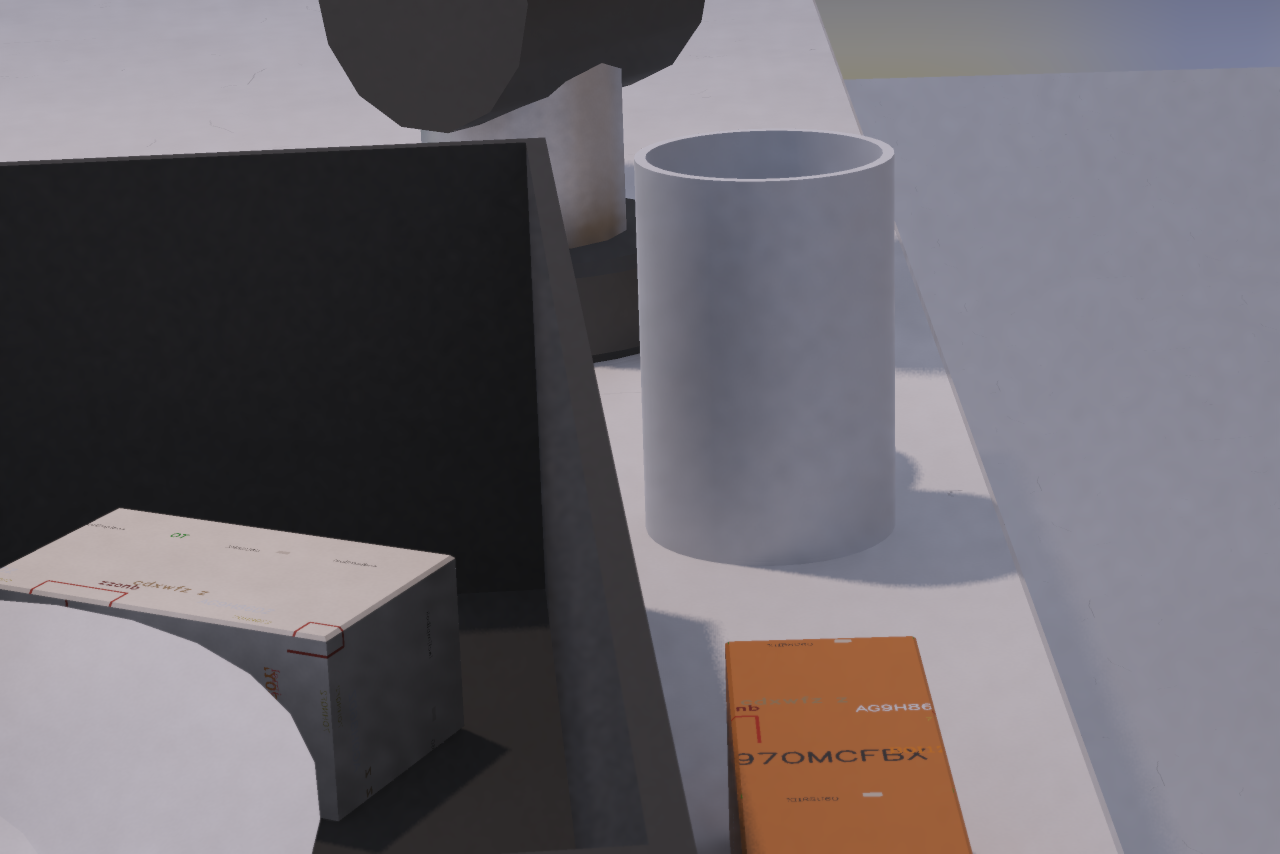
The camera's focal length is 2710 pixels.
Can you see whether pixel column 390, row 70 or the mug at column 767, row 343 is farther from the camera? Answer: pixel column 390, row 70
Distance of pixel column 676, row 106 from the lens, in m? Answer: approx. 1.352 meters
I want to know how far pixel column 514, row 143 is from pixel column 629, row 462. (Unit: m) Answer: approx. 0.166 meters
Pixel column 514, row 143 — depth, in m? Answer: approx. 0.663 meters
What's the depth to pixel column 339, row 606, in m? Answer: approx. 0.573 meters
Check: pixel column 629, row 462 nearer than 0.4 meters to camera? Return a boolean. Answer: false
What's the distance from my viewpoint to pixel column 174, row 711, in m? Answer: approx. 0.532 meters
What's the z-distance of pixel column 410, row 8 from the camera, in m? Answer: approx. 0.889 meters
